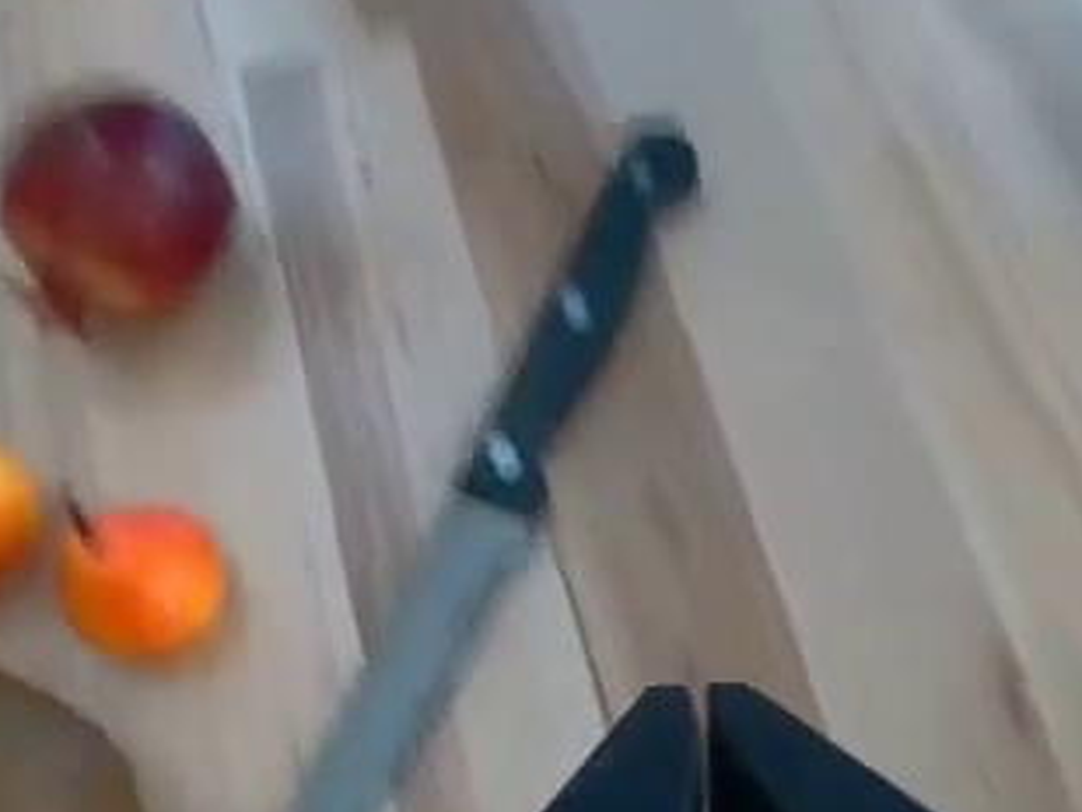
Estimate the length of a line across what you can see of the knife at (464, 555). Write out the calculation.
Actual size ≈ 1.8 cm
Edges: (427, 536), (505, 576)
Apparent size = sqrt((505 - 427)^2 + (576 - 536)^2) = 88 px
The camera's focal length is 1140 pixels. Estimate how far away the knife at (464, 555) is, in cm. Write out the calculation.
Depth = focal length * actual size / apparent size = 1140 * 1.8 / 88 = 23.3 cm
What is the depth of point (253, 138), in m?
0.284
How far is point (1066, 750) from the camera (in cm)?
23.3
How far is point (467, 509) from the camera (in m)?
0.242
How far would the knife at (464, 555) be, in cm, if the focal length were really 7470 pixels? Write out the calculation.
Depth = focal length * actual size / apparent size = 7470 * 1.8 / 88 = 152.8 cm
